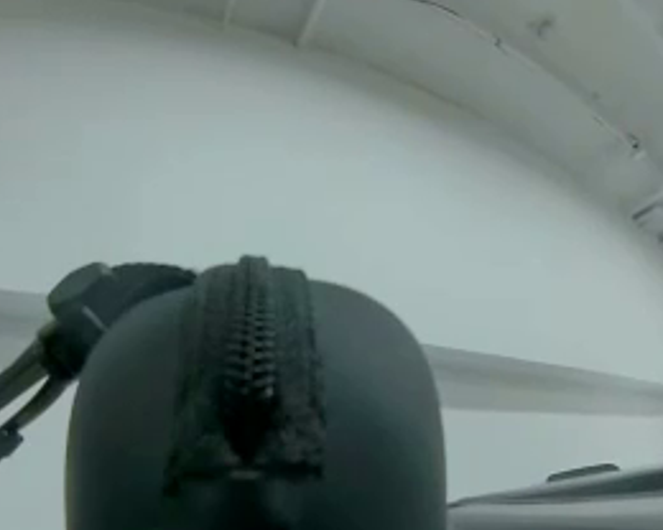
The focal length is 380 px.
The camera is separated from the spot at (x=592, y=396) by 1.66 m.
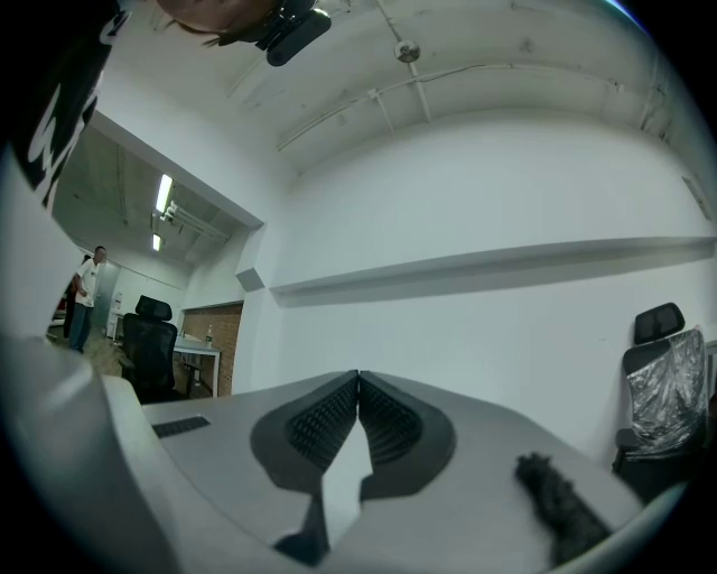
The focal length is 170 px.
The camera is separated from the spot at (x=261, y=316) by 1.37 m.
